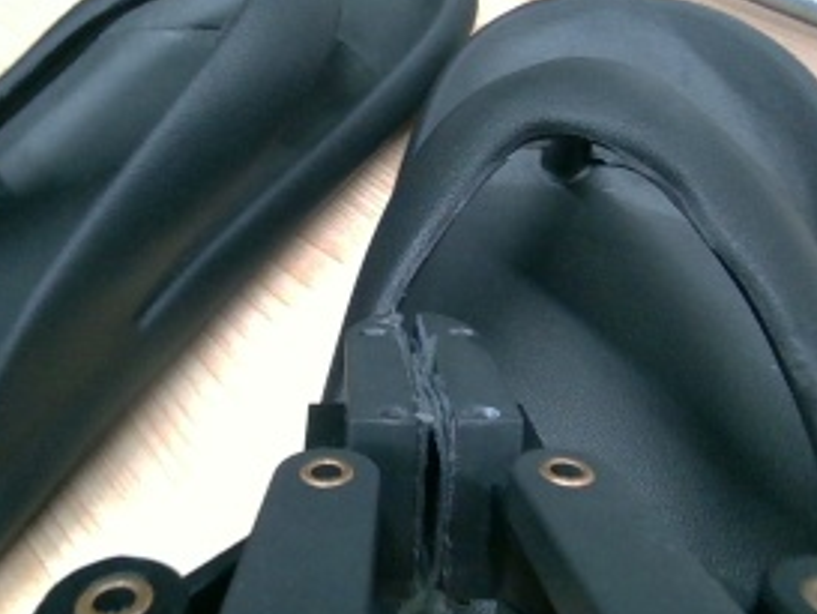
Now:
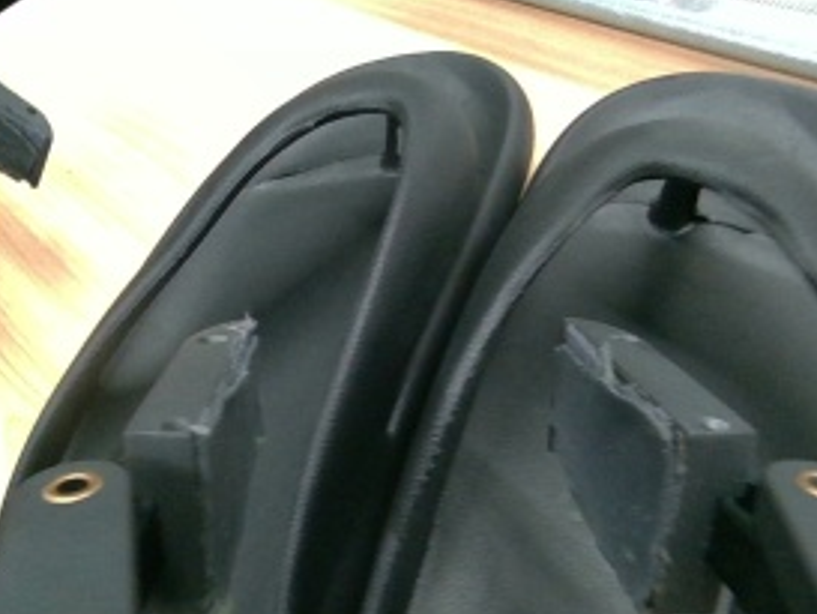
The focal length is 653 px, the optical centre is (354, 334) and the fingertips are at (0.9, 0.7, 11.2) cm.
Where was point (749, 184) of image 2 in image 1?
[647, 141]
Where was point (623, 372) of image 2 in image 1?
[438, 364]
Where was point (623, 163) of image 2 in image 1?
[509, 124]
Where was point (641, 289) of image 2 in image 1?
[546, 246]
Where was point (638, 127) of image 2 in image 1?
[524, 73]
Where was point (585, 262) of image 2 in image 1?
[482, 219]
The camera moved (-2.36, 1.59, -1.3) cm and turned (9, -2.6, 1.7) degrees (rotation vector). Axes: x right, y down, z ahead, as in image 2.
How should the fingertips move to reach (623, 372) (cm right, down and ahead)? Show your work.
In image 1: (438, 364)
Lens distortion: small
Corrected for the turn = (438, 364) rotated by (-9, 2.6, -1.7) degrees = (473, 466)
Parallax in x = 473 - 623 = -150 px
Pixels from centre = 473 - 354 = 119 px
Depth = (focal length * move right - pixels from centre * move ahead) / parallax = (653 * (-2.36) - 119 * (-1.3)) / (-150) = (-1541.08 - (-154.7)) / (-150) = -1386.38 / (-150) = 9.2 cm
Right of the camera = (x - centre x) * depth / focal length = (623 - 354) * 9.2 / 653 = 3.8 cm
Down from the camera = (y - centre y) * depth / focal length = (372 - 334) * 9.2 / 653 = 0.5 cm
From the fingertips = (right, down, depth) - fingertips = (3.8, 0.5, 9.2) - (0.9, 0.7, 11.2) = (2.9, -0.2, -2.0) cm
Between the fingers? maybe
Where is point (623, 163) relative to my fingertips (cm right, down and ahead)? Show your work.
In image 1: (509, 124)
Lens distortion: small
Corrected for the turn = (509, 124) rotated by (-9, 2.6, -1.7) degrees = (530, 226)
Parallax in x = 530 - 623 = -93 px
Pixels from centre = 530 - 354 = 176 px
Depth = (focal length * move right - pixels from centre * move ahead) / parallax = (653 * (-2.36) - 176 * (-1.3)) / (-93) = (-1541.08 - (-228.8)) / (-93) = -1312.28 / (-93) = 14.1 cm
Right of the camera = (x - centre x) * depth / focal length = (623 - 354) * 14.1 / 653 = 5.8 cm
Down from the camera = (y - centre y) * depth / focal length = (163 - 334) * 14.1 / 653 = -3.7 cm
From the fingertips = (right, down, depth) - fingertips = (5.8, -3.7, 14.1) - (0.9, 0.7, 11.2) = (4.9, -4.4, 2.9) cm
Between the fingers? no
